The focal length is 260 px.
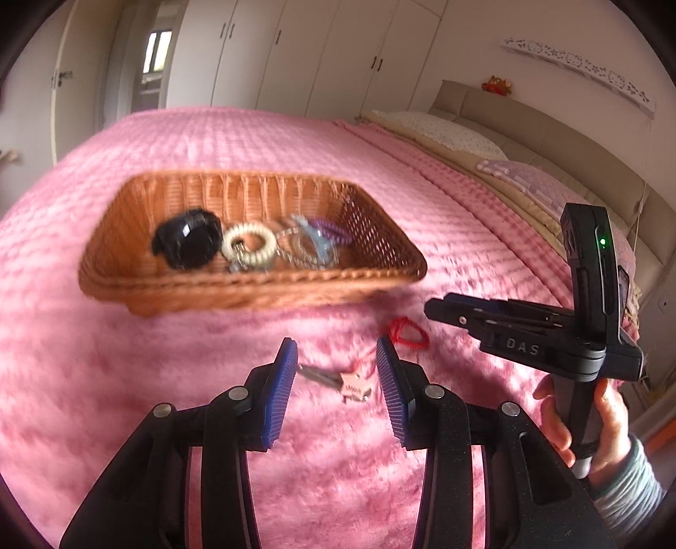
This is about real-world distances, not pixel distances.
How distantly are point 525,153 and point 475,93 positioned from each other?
59.5 cm

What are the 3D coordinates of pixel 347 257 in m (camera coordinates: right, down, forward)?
(0.010, -0.025, 0.292)

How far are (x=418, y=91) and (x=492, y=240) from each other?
218.4 centimetres

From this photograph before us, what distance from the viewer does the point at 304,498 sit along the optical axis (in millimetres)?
112

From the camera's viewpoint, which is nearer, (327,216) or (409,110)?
(327,216)

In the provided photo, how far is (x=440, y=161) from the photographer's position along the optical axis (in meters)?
0.96

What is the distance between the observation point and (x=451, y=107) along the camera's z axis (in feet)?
4.65

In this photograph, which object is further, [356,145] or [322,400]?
[356,145]

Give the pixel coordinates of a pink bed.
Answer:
(423, 178)

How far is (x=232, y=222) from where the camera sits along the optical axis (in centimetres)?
28.6

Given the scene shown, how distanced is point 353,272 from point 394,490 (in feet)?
0.52

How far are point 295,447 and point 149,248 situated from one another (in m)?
0.23

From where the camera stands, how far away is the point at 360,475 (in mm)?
132

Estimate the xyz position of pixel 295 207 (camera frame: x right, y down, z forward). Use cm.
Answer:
(-5.4, -9.2, 32.0)

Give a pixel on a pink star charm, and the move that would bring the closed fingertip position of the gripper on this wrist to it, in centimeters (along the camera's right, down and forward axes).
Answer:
(338, 382), offset (0.1, 4.1, 5.1)

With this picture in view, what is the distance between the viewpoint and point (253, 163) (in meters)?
0.46

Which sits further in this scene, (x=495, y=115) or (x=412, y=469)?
(x=495, y=115)

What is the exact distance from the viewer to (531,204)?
661 mm

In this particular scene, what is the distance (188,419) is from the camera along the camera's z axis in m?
0.07
